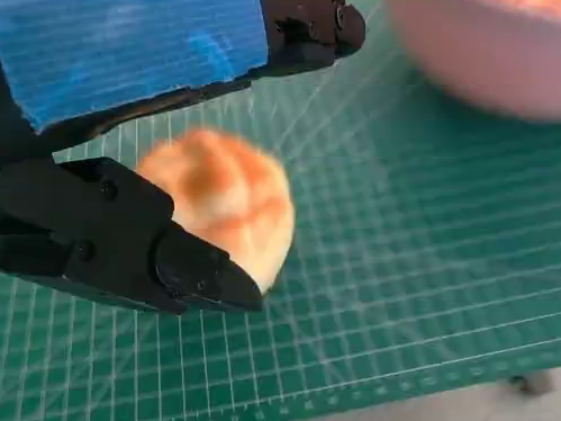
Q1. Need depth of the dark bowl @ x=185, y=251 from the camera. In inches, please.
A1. not found

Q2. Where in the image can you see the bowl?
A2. x=505, y=47

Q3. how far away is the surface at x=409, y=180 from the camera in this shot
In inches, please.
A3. 8.4

